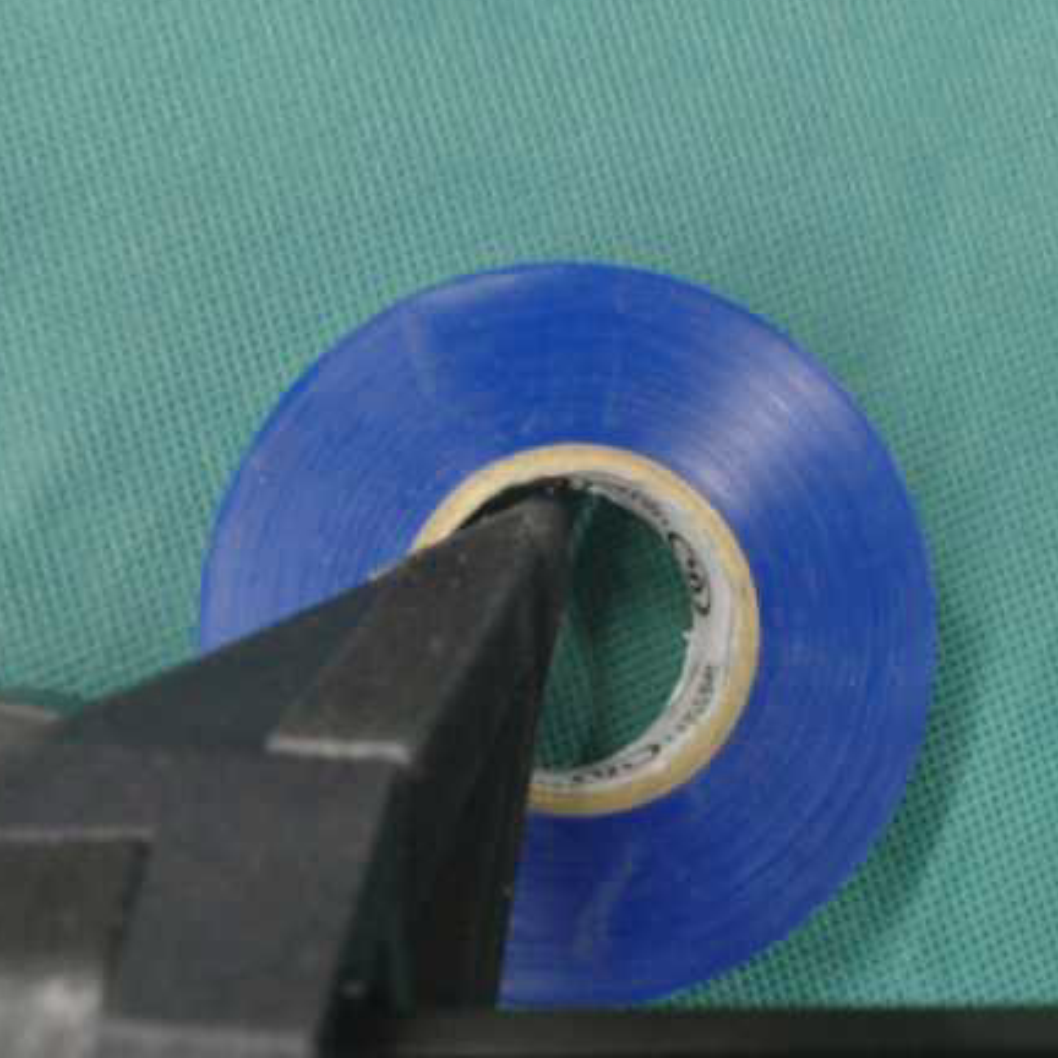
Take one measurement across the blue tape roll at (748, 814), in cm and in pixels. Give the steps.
Physical size: about 7.3 cm
Opposite edges: (360, 326), (837, 888)
Size in the image = sqrt((837 - 360)^2 + (888 - 326)^2) = 737 px
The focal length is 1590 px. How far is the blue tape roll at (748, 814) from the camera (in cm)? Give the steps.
Distance from the camera = focal length * physical size / size in the image = 1590 * 7.3 / 737 = 15.7 cm
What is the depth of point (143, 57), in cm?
17.2
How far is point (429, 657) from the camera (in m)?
0.106
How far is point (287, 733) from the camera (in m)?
0.091
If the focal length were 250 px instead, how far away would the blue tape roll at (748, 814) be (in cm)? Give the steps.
Distance from the camera = focal length * physical size / size in the image = 250 * 7.3 / 737 = 2.5 cm
